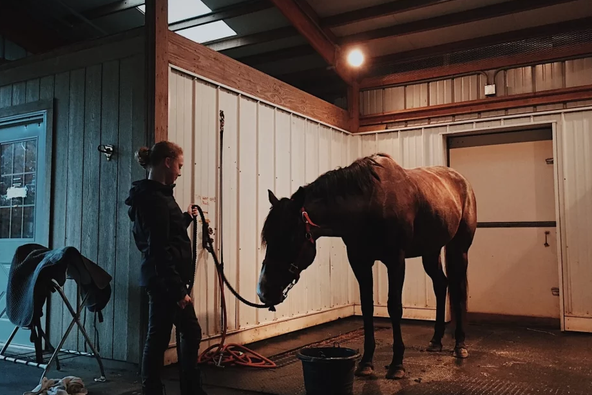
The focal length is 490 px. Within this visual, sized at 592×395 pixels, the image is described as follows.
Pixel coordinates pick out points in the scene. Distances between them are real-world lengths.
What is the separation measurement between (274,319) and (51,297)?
2140 millimetres

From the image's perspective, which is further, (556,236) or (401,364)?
(556,236)

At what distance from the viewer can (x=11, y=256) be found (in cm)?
471

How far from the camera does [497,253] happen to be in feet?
20.0

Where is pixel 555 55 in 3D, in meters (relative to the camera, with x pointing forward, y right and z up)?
(5.67, 3.04, 1.66)

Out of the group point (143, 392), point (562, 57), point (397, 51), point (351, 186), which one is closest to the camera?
point (143, 392)

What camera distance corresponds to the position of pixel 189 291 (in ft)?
9.18

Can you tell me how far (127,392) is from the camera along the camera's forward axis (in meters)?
3.25

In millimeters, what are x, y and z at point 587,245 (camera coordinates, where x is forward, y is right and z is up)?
(5405, 3257, -532)

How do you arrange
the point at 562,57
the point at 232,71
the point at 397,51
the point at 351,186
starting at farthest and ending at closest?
the point at 397,51
the point at 562,57
the point at 232,71
the point at 351,186

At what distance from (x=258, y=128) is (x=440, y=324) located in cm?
266

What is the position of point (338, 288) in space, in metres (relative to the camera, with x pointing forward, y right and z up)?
(6.38, 0.56, -1.19)

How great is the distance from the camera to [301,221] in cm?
324

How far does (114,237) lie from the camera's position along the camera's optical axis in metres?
3.99

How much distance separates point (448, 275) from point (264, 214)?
1955mm

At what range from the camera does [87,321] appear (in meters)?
4.06

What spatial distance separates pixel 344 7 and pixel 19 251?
4433 millimetres

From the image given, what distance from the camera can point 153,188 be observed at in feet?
8.55

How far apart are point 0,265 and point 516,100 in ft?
19.6

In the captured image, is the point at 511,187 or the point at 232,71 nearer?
the point at 232,71

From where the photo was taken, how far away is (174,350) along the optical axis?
392 centimetres

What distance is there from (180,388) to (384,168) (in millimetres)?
2170

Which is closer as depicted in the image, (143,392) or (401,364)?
(143,392)
